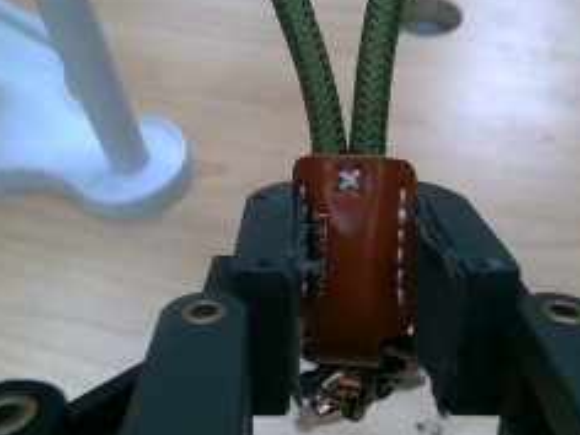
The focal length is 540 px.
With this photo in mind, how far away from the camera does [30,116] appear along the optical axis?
291mm

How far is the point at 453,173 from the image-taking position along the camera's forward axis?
0.877 feet

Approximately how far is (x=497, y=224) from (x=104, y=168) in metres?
0.19

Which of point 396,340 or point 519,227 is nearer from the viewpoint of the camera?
point 396,340

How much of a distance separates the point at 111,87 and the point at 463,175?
17.1 centimetres

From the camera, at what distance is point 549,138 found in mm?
277

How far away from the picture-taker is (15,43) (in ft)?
1.09

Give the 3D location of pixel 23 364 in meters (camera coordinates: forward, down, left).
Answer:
(0.222, 0.060, 0.108)

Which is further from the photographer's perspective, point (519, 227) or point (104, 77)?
point (519, 227)

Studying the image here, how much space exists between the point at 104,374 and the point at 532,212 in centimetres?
20.3

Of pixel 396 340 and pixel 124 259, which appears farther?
pixel 124 259

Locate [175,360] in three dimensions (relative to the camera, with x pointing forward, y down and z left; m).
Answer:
(0.063, 0.016, 0.013)

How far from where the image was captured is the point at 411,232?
90mm

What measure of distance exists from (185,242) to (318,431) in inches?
4.12

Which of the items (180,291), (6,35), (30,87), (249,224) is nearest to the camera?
(249,224)

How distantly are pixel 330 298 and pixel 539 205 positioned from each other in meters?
0.20

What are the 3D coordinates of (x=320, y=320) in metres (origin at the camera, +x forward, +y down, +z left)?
(0.090, 0.017, -0.005)

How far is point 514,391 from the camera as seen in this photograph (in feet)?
0.24

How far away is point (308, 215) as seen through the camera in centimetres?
9.2

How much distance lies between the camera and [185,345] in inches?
2.56

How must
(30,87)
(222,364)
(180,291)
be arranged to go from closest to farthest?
(222,364), (180,291), (30,87)

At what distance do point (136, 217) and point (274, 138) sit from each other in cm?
8.3

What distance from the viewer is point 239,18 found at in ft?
1.18
